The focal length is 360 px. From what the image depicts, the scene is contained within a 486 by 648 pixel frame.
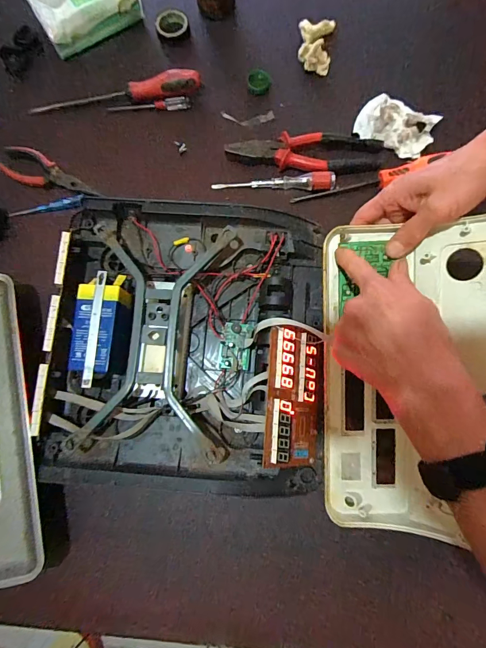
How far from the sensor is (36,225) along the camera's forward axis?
515 millimetres

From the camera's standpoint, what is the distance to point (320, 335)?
14.78 inches

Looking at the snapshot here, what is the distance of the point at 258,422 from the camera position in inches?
15.75

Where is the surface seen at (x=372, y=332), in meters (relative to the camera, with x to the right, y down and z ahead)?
(0.108, 0.008, 0.303)

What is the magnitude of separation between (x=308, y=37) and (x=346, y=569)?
0.71 m

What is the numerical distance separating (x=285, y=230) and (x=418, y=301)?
19.5 centimetres

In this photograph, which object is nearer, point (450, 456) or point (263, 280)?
point (450, 456)

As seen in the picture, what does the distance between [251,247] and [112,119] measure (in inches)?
12.20

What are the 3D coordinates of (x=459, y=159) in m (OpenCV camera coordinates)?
(0.197, -0.149, 0.330)

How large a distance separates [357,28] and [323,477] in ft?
2.29

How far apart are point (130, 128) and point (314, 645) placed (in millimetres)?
708

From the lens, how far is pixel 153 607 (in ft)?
1.41

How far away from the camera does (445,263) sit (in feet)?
1.22

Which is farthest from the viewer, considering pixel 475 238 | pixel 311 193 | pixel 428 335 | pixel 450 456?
pixel 311 193

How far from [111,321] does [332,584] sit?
398 millimetres

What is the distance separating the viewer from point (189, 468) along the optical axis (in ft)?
1.31

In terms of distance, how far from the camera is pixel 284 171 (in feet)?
1.67

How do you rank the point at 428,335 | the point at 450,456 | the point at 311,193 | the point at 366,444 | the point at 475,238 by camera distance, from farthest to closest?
the point at 311,193 > the point at 366,444 > the point at 475,238 > the point at 428,335 > the point at 450,456

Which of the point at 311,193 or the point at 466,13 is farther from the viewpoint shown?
the point at 466,13

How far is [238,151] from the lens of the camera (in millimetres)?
493

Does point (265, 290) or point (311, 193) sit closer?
point (265, 290)

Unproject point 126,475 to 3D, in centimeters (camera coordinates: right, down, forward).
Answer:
(-12.6, 16.3, 38.9)

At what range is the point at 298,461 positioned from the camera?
39.9 cm
